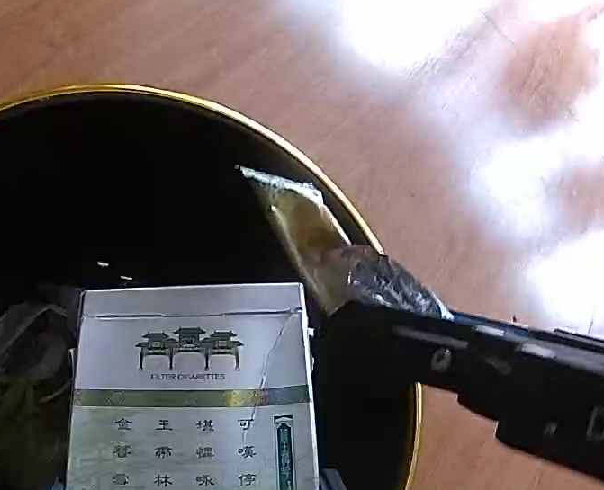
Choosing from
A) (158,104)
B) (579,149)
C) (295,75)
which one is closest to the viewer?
(158,104)

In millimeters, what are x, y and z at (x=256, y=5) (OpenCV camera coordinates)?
(-43, -303, 652)

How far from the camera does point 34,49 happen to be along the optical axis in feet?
1.588

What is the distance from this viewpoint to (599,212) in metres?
0.908

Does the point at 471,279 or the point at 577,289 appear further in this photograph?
the point at 577,289

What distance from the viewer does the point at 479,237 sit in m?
0.695

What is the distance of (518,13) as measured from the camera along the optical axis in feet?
3.425

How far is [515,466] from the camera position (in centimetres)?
60.4

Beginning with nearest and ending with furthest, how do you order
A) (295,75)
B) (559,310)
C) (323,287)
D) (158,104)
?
(323,287), (158,104), (295,75), (559,310)

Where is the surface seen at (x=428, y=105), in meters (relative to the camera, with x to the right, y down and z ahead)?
(0.180, -0.195, 0.740)

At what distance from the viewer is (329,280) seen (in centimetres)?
15.9

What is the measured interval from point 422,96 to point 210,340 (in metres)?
0.687

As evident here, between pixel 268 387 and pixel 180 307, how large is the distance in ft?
0.092

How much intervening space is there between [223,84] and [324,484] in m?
0.525

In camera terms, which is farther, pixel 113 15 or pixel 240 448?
pixel 113 15

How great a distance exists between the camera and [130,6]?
0.560 metres

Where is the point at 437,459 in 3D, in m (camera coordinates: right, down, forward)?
(0.152, 0.220, 0.547)

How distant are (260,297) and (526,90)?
36.98 inches

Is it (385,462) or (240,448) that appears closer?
(240,448)

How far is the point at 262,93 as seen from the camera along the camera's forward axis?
59.8cm

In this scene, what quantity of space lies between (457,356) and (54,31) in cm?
53.1

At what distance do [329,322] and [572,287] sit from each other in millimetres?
751

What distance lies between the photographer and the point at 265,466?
0.109 m
